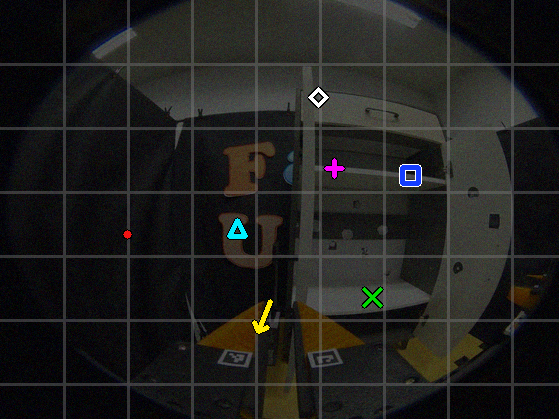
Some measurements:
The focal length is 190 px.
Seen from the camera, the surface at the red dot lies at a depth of twenty-three inches.
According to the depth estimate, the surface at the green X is twenty inches from the camera.
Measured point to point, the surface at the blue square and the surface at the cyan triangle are thirty-one inches apart.
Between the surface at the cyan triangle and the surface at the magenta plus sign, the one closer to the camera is the surface at the magenta plus sign.
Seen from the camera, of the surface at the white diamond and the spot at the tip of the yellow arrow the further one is the surface at the white diamond.
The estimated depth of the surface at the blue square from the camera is seventeen inches.
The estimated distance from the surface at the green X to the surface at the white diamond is thirty inches.
